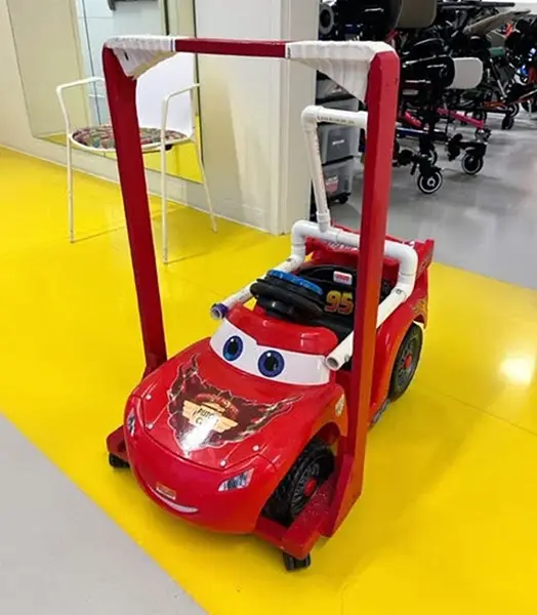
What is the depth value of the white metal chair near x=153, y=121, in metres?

I'd estimate 3.82 metres.

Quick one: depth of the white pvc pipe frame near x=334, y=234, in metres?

Its depth is about 2.47 metres.

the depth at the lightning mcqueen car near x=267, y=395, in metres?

2.08 metres from the camera.

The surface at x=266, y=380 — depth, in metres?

Approximately 2.12 metres.

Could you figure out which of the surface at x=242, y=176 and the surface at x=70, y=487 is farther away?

The surface at x=242, y=176, by depth.

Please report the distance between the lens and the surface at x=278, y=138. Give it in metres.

3.58 metres.

